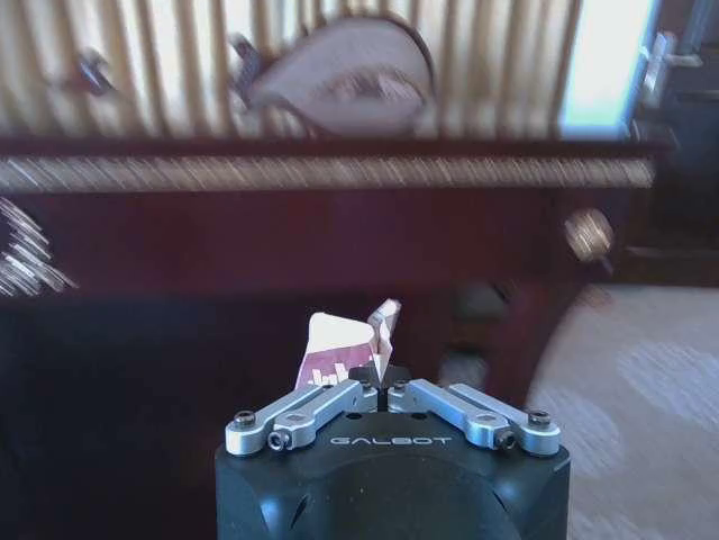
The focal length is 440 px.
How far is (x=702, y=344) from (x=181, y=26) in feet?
8.207

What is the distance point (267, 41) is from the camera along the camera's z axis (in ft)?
6.794

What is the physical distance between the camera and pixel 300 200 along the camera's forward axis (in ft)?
1.480

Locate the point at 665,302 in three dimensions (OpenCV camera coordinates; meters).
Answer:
(1.307, 0.121, 1.835)

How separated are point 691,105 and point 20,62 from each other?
2.814m

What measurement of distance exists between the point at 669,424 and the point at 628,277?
0.897 meters

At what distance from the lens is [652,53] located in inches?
63.12

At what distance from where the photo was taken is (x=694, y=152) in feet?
5.564

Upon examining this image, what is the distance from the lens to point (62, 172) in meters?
0.400

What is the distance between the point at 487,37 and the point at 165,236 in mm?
2235

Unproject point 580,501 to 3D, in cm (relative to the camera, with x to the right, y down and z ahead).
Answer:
(50.8, 51.3, 98.3)

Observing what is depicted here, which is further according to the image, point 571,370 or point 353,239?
point 571,370

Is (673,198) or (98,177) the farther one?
(673,198)

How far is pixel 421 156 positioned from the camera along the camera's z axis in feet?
1.471

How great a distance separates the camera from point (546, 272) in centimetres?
52.0

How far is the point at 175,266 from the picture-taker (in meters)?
0.456

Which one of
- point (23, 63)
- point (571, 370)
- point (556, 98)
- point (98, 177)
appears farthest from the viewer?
point (556, 98)
